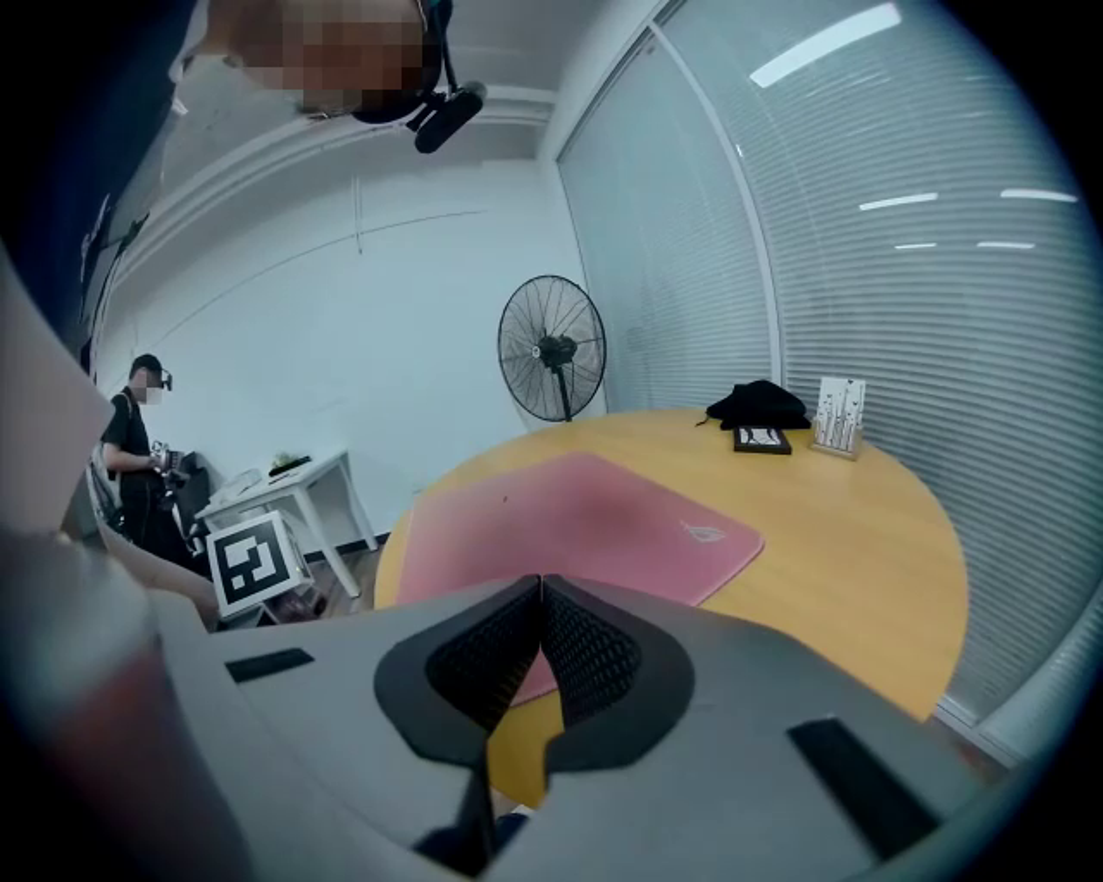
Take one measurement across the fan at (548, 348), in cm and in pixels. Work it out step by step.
True size ≈ 55.4 cm
Opposite edges: (498, 348), (605, 348)
Apparent size = 605 - 498 = 107 px
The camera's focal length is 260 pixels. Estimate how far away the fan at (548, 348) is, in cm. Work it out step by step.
Distance = focal length × true size / apparent size = 260 × 55.4 / 107 = 134.6 cm
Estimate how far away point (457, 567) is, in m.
0.299
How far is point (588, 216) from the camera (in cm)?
114.5
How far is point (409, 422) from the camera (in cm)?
150.9
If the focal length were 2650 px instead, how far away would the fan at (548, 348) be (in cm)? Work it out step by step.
Distance = focal length × true size / apparent size = 2650 × 55.4 / 107 = 1372.1 cm
